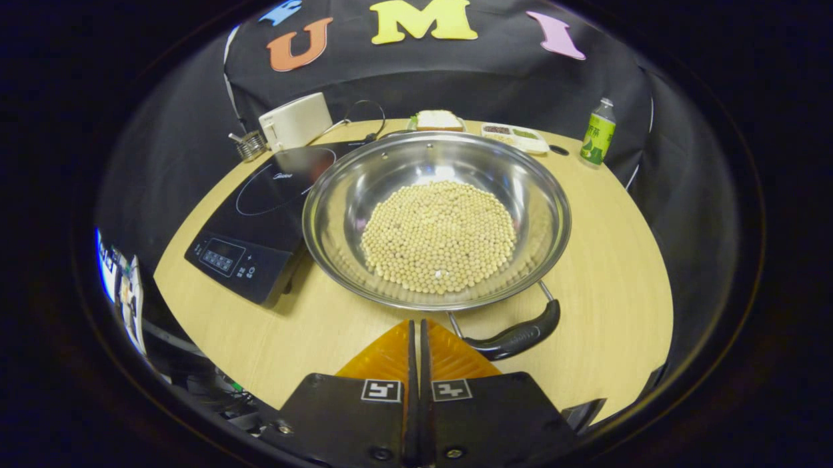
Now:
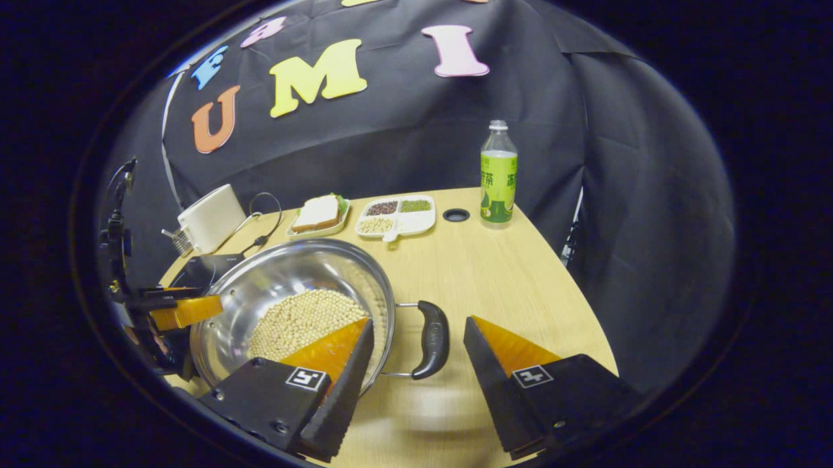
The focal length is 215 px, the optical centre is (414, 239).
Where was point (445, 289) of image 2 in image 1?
[572, 194]
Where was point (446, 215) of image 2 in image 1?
[550, 148]
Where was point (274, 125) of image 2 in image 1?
[374, 51]
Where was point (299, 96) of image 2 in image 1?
[406, 30]
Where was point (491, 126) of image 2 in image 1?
[602, 100]
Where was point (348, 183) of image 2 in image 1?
[448, 109]
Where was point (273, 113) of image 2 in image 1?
[374, 40]
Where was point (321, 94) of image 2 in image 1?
[430, 33]
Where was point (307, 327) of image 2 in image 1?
[482, 201]
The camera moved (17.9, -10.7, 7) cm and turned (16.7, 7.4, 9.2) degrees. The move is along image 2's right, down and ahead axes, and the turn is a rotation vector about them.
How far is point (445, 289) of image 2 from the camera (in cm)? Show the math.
Match in image 1: (572, 194)
Lens distortion: too large to triangulate
Depth ≈ 26.7 cm
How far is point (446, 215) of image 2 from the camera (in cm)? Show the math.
Match in image 1: (550, 148)
Lens distortion: too large to triangulate
Depth ≈ 42.5 cm
